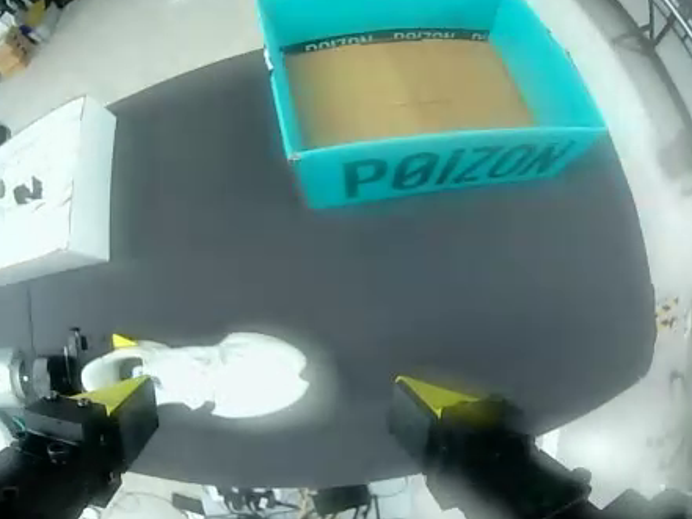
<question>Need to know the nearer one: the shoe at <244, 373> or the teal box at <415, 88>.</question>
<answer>the shoe</answer>
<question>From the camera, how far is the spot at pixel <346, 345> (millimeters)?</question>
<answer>419 mm</answer>
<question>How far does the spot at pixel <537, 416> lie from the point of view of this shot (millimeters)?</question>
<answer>400 mm</answer>
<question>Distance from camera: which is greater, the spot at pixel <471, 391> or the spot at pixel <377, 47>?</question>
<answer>the spot at pixel <377, 47></answer>
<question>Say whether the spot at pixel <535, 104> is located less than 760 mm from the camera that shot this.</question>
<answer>yep</answer>
